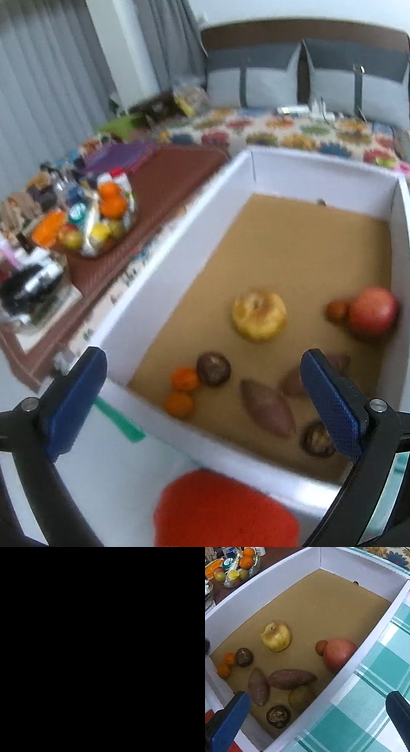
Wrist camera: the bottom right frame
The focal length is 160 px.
The breadth of the yellow apple near (277,636) is about 2.4 inches.
Taking depth into account, the yellow apple near (277,636) and the white box near (377,633) are 7.5 inches apart.
